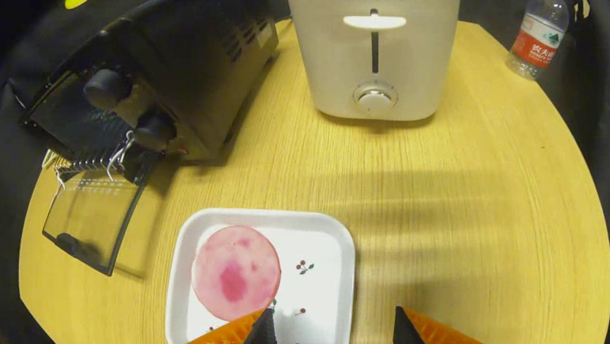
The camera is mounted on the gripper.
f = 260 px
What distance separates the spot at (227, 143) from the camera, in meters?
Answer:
0.275 meters.
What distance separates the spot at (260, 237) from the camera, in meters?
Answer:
0.191 meters.
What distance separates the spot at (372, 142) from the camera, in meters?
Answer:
0.238 meters.
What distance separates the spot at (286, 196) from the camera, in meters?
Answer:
0.217 meters.
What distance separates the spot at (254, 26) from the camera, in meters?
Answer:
0.252 meters.
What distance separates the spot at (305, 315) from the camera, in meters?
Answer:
0.151 meters.
